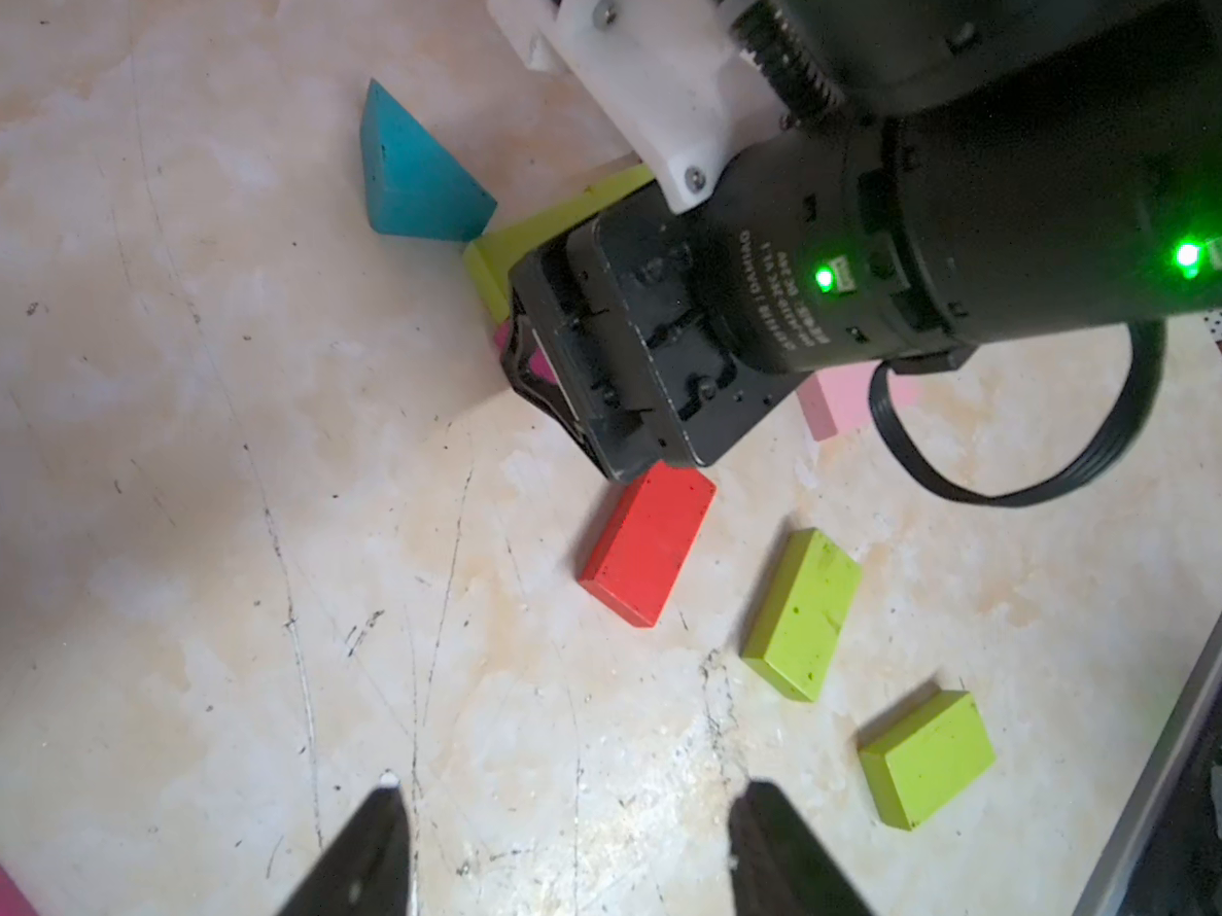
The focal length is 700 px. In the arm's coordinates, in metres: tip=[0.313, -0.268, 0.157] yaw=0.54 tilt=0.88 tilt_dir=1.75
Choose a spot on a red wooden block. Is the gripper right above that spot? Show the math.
Red wooden block: pixel (644, 543)
Going straight down, the gripper lands at: (394, 748)
Error right in the image ≈ 0.084 m
Error up in the image ≈ 0.064 m
Image right, in the arm's axes = (cos(yaw), sin(yaw)) = (cos(0.54), sin(0.54)) = (0.858, 0.514)
Image up, in the arm's axes = (-sin(yaw), cos(yaw)) = (-0.514, 0.858)
Move = error right · image right + error up · image up = 0.084 · (0.858, 0.514) + 0.064 · (-0.514, 0.858) = (0.039, 0.098) m
New position = tip + move = (0.313, -0.268) + (0.039, 0.098) = (0.352, -0.170) m
Distance to move = √(0.039² + 0.098²) = 0.105 m
Lined up (within 0.02 m)? 0.105 ≥ 0.02, so no
